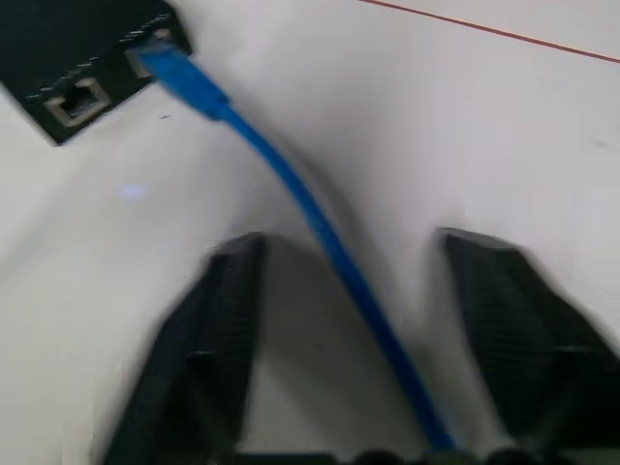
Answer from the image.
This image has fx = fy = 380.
Q1. What's the as-the-crow-flies distance from the surface at (476,21) to the surface at (38,122) (centimeters)?
A1. 14.8

Q2. Depth estimate for the surface at (182,324), please. (in centimeters)
A2. 6.7

Q3. depth check: the surface at (476,21) vs the surface at (248,229), which is farther
A3. surface at (476,21)

Q4. Distance from the surface at (182,324) to the surface at (248,229) (centimeters)?
A4. 4.1

Q5. How long would a straight line from the surface at (460,258) to the surface at (502,263) be (centimeters)?
A5. 1.1

Q6. How much distance separates the camera from the surface at (460,258) (centimeters)?
A6. 8.5

